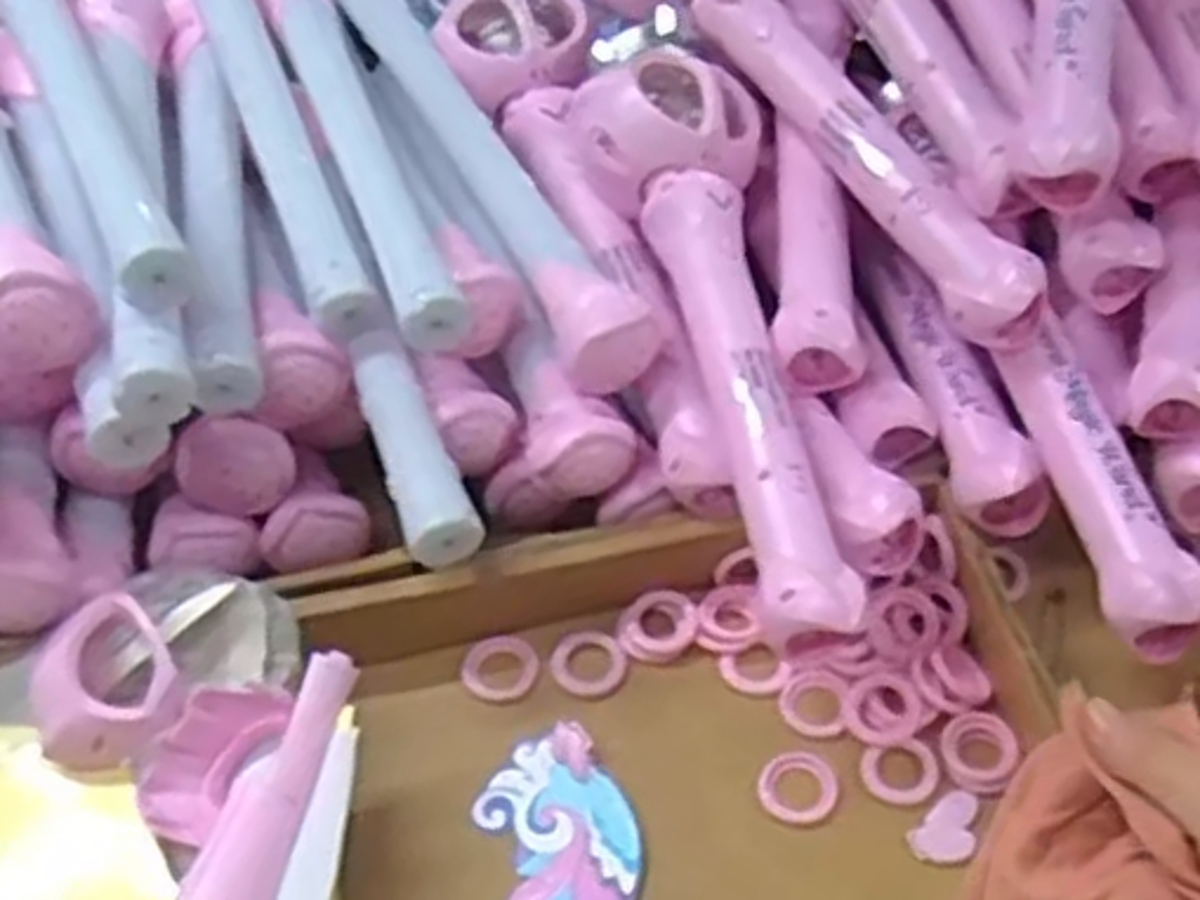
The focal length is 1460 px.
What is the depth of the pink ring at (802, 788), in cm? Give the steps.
Opposite edges: (755, 788), (839, 788)
Physical size ≈ 4.1 cm
Size in the image = 839 − 755 = 84 px
Distance = focal length × physical size ÷ size in the image = 1460 × 4.1 ÷ 84 = 71.3 cm
